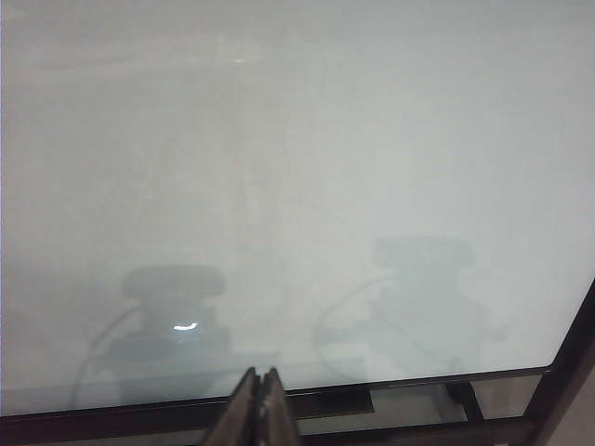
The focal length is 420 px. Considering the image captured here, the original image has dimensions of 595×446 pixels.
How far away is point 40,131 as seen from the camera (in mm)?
283

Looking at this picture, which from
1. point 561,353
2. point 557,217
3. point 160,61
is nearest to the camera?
point 160,61

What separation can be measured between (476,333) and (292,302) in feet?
0.684

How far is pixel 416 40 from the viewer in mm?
266

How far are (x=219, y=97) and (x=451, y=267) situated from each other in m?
0.255

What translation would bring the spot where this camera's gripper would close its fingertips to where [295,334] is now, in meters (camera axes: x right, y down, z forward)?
(0.001, 0.079, 0.337)

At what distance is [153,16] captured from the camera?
9.70 inches

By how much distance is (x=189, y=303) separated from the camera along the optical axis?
15.41 inches

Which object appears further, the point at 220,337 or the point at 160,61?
the point at 220,337

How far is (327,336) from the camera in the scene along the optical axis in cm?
43.8

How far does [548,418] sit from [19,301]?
651mm

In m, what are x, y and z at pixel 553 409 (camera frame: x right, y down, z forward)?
(0.334, 0.250, 0.564)

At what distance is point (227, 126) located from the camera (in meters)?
0.290

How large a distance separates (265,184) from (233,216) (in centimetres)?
3.9

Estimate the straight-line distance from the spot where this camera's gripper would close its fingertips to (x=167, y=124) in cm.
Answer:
23.2

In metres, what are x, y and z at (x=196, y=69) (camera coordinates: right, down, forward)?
(-0.067, -0.096, 0.266)

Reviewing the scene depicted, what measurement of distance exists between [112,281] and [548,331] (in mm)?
453

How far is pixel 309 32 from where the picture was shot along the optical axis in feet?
0.847

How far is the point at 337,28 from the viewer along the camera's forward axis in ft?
0.847

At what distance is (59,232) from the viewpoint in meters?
0.333

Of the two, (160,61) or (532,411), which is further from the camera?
(532,411)

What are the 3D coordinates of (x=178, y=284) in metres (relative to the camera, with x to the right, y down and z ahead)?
(-0.110, 0.056, 0.377)

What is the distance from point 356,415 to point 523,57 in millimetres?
454

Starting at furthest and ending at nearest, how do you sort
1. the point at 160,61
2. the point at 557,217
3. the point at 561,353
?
the point at 561,353 → the point at 557,217 → the point at 160,61

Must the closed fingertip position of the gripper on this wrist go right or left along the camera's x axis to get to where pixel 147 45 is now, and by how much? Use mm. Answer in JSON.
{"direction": "left", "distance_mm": 84}

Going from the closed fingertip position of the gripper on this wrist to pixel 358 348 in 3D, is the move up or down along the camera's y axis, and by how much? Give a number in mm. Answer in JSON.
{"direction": "down", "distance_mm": 100}

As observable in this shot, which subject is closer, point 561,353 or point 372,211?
point 372,211
